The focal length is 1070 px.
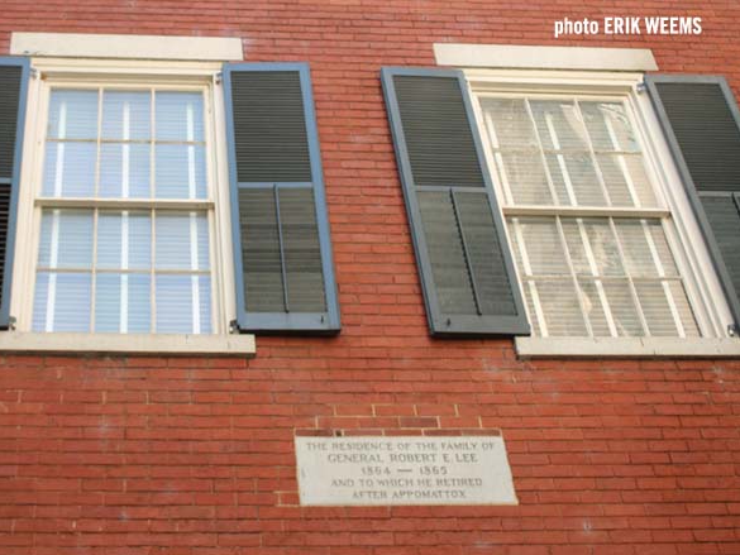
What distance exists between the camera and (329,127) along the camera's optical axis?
807 centimetres

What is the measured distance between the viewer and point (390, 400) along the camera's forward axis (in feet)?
21.9

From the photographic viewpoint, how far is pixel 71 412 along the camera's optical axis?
6.33 m

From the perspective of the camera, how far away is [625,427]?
22.1 ft

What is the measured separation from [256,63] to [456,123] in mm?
1613

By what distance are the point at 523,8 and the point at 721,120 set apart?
194cm

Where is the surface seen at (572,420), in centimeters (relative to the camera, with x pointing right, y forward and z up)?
(127, 673, -90)

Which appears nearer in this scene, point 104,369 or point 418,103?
point 104,369

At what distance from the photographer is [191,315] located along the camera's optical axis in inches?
279

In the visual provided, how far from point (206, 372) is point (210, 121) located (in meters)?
2.29

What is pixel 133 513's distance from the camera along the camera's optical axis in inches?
235

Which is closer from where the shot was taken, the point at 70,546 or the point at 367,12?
the point at 70,546

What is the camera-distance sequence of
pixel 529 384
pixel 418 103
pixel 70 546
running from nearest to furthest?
pixel 70 546, pixel 529 384, pixel 418 103

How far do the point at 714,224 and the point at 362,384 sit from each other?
9.75ft

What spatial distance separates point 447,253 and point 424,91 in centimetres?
161

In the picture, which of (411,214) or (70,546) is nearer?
(70,546)

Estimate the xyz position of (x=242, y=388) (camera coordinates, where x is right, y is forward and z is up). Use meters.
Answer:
(-0.78, 6.56, -0.68)

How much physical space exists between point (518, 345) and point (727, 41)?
13.2 ft

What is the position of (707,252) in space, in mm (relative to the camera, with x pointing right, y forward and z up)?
(2424, 7700, 182)

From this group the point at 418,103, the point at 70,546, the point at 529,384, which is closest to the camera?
the point at 70,546

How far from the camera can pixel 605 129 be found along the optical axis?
860cm

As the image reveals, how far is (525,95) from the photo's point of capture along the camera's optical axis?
868 centimetres

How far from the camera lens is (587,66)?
28.8 ft
